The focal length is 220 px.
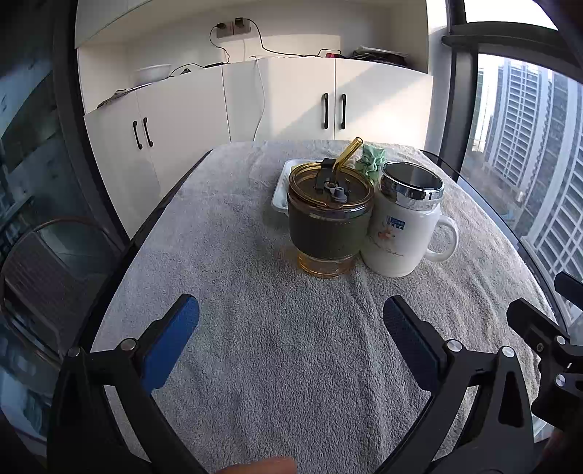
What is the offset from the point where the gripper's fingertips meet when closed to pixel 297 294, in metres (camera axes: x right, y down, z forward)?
(0.010, 0.033, 0.112)

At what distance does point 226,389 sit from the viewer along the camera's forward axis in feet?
0.520

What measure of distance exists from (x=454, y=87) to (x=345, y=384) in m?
0.915

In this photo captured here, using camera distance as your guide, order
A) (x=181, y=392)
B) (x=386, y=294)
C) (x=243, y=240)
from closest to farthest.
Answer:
(x=181, y=392)
(x=386, y=294)
(x=243, y=240)

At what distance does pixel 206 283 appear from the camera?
0.255 metres

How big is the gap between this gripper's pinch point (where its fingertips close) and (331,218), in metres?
0.087

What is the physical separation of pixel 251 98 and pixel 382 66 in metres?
0.467

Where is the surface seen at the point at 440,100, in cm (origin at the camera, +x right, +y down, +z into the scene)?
(57.2, -50.0, 59.8)

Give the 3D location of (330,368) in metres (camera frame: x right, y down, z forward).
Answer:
(0.037, 0.122, 0.175)

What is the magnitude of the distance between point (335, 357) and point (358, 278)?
9.9 centimetres

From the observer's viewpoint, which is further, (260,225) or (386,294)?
(260,225)

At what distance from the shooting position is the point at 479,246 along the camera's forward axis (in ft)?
0.907

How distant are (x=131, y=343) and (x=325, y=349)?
17.4 centimetres

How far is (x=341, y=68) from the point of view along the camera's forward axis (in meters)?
0.582

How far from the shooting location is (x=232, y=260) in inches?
11.21

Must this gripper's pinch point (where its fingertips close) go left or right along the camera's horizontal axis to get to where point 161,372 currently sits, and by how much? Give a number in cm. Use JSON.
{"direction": "left", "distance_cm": 4.9}

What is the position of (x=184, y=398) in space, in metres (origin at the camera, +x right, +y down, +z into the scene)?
(-0.097, 0.152, 0.148)

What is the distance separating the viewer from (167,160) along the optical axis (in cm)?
80.2

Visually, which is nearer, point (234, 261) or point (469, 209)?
point (234, 261)

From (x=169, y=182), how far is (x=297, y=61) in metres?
0.707

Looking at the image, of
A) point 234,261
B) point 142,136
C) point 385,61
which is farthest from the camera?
point 142,136

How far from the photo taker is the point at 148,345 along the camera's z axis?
62 mm

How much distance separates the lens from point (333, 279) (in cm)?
25.5

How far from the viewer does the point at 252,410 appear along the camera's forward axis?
0.477ft

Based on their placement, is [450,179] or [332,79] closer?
[450,179]

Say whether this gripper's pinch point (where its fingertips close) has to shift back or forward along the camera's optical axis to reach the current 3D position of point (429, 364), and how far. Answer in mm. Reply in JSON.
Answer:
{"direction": "back", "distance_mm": 71}

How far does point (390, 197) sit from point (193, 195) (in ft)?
1.201
